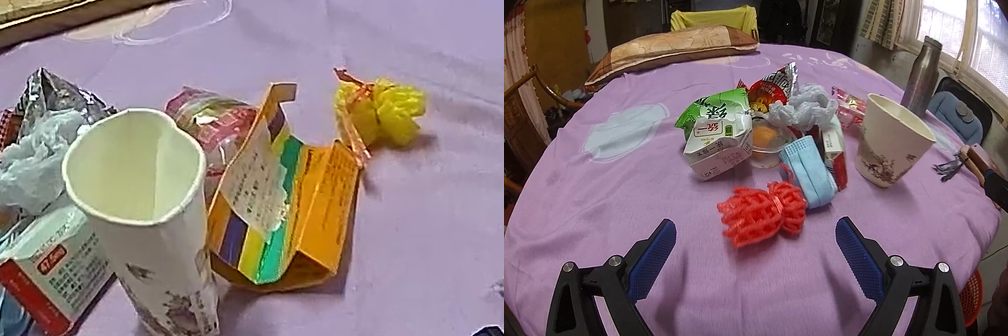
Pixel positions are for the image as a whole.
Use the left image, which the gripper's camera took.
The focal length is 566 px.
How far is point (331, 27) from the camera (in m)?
0.511
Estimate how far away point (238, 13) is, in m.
0.598
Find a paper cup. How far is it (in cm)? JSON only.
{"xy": [160, 226], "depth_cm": 18.0}
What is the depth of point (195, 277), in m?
0.201
